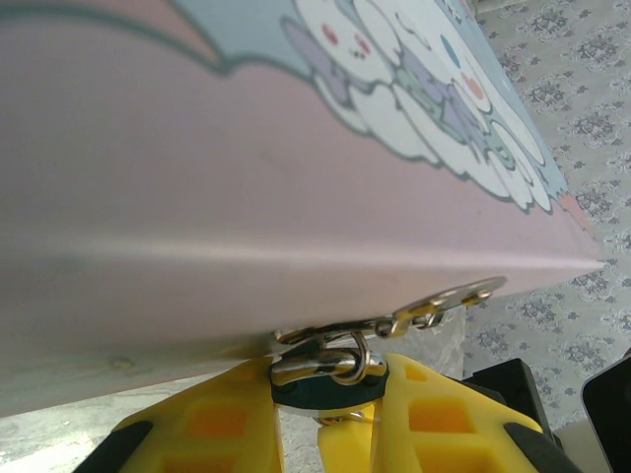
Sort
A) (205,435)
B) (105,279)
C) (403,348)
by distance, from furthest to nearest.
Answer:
(403,348) → (205,435) → (105,279)

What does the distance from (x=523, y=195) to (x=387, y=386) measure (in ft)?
0.186

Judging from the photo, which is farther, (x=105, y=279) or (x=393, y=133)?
(x=393, y=133)

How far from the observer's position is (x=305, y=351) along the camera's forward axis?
7.6 cm

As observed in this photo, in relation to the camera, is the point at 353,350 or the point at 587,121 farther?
the point at 587,121

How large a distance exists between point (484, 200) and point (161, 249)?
0.211ft

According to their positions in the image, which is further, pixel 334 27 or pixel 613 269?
pixel 613 269

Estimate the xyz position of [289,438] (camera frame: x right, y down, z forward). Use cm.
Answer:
(-1.5, 12.6, 24.0)

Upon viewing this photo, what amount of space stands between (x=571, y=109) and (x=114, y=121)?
2.298ft

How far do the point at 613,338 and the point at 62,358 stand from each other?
2.241 feet

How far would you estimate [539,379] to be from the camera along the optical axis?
0.581m

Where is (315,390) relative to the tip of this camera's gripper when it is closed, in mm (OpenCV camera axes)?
(-1, -3, -15)

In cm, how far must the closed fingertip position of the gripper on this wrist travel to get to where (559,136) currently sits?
64.0

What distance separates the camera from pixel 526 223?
8.8cm

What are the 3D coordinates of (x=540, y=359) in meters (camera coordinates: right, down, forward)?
(0.345, 0.186, 0.581)

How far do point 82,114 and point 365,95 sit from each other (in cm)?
4.3

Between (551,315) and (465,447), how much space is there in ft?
2.043

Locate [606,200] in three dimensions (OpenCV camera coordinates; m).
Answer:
(0.419, -0.051, 0.546)

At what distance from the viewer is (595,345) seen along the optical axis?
0.548 meters

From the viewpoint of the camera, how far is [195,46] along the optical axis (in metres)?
0.042

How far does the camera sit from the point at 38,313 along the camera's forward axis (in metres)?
0.036

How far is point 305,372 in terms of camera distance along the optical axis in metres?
0.073

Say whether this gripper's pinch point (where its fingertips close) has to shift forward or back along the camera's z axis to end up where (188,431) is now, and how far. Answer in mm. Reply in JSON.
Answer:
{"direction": "back", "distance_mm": 31}

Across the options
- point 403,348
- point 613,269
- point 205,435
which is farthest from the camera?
point 613,269

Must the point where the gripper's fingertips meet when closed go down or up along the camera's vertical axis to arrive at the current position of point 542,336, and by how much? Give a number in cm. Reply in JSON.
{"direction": "down", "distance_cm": 11.7}

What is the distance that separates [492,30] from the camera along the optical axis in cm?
64.1

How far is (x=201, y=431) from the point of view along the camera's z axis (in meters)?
0.064
